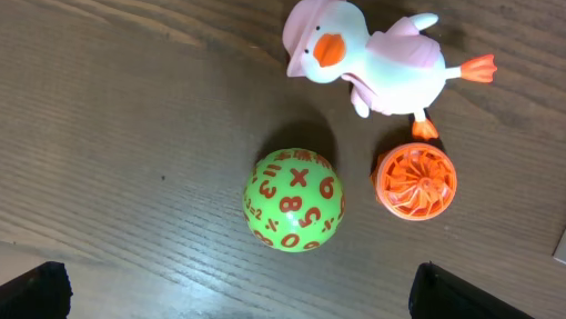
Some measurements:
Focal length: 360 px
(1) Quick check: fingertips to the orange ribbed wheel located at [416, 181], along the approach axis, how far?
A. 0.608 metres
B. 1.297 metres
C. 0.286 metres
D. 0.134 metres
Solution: D
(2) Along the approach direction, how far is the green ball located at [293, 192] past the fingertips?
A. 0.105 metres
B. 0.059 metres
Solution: A
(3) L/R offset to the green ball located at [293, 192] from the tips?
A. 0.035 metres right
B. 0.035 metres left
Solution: A
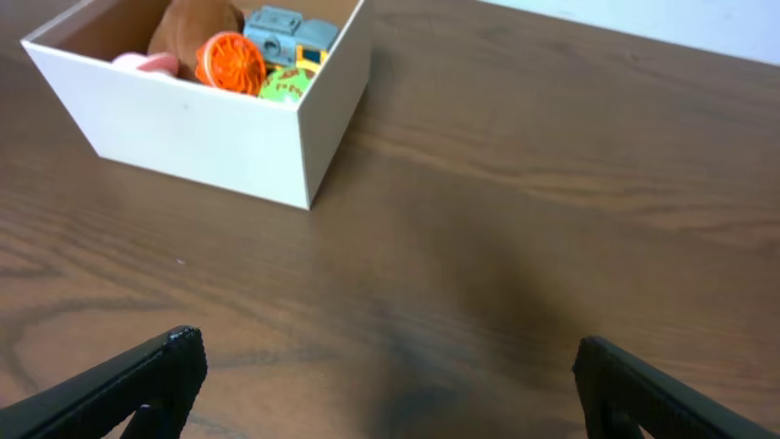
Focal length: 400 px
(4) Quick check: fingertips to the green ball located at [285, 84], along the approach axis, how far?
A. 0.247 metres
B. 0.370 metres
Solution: A
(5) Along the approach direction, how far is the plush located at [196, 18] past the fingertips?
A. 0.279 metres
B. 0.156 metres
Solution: A
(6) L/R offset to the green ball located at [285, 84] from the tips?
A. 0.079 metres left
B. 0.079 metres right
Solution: A
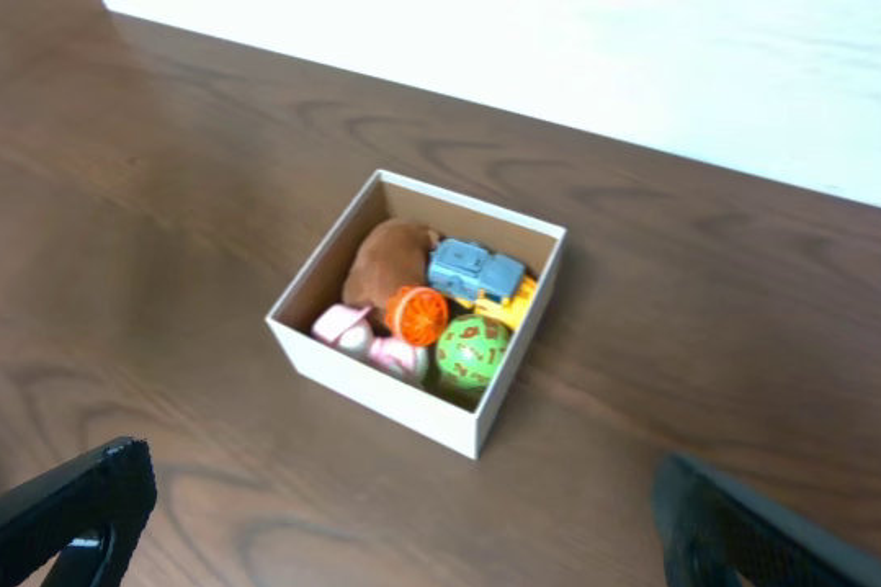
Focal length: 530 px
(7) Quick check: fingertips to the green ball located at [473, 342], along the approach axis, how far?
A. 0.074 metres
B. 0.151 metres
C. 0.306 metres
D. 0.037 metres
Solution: C
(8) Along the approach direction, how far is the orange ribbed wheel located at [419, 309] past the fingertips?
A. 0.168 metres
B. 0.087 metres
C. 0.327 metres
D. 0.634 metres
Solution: C
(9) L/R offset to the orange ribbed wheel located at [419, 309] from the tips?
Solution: 0.016 metres right
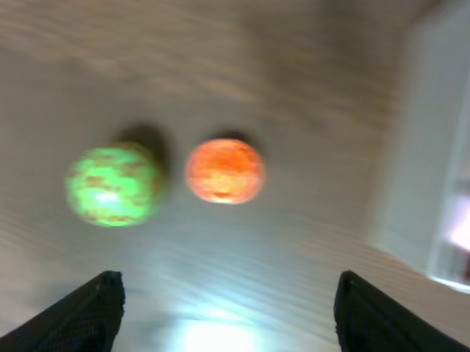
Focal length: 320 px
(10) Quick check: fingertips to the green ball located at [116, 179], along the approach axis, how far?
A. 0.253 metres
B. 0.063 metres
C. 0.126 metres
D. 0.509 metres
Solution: C
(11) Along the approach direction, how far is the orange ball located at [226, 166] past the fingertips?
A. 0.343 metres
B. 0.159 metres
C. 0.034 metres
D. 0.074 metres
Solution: B
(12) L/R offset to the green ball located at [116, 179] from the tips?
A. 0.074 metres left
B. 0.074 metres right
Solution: A
